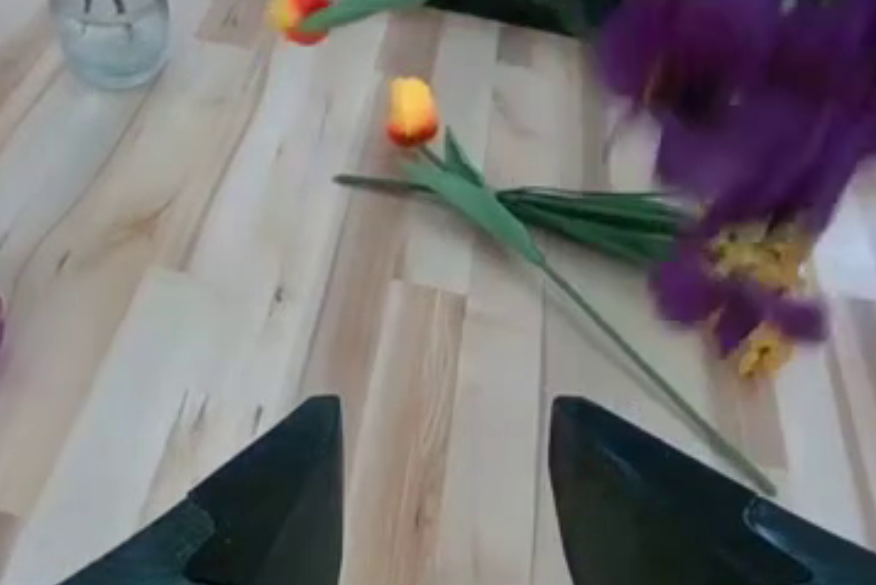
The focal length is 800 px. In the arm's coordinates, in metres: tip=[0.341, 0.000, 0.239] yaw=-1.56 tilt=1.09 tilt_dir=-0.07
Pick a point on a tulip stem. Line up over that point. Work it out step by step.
Tulip stem: at (713, 436)
Going straight down, the gripper lands: below the image
Gap right in the image ≈ 0.204 m
Gap up in the image ≈ 0.166 m
Image right, in the arm's axes = (cos(yaw), sin(yaw)) = (cos(-1.56), sin(-1.56)) = (0.011, -1.000)
Image up, in the arm's axes = (-sin(yaw), cos(yaw)) = (1.000, 0.011)
Move = gap right × image right + gap up × image up = 0.204 × (0.011, -1.000) + 0.166 × (1.000, 0.011) = (0.168, -0.202) m
New position = tip + move = (0.341, 0.000) + (0.168, -0.202) = (0.509, -0.202) m
Length of the move = √(0.168² + (-0.202)²) = 0.263 m
Already lined up (within 0.02 m)? 0.263 ≥ 0.02, so no
